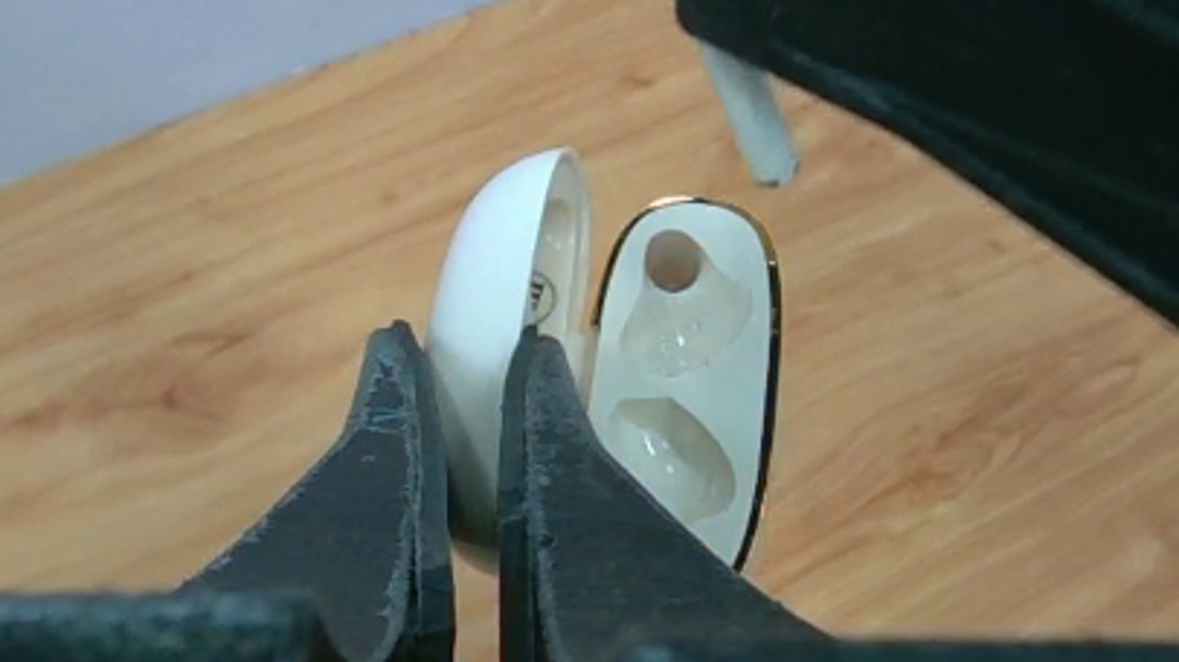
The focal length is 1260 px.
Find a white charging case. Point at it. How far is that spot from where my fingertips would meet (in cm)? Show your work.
Where the fingertips would meet: at (481, 362), depth ~ 14.9 cm
White charging case: at (672, 346), depth ~ 15.0 cm
Forward = object depth - fingertip depth = 15.0 - 14.9 = 0.1 cm
Right of the fingertips ~ 2.3 cm
Down from the fingertips ~ -0.2 cm
Distance = sqrt(forward**2 + right**2 + down**2) = sqrt(0.1**2 + 2.3**2 + (-0.2)**2) = 2.3 cm
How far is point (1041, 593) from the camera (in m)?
0.499
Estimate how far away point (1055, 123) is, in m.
0.119
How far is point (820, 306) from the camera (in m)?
0.582
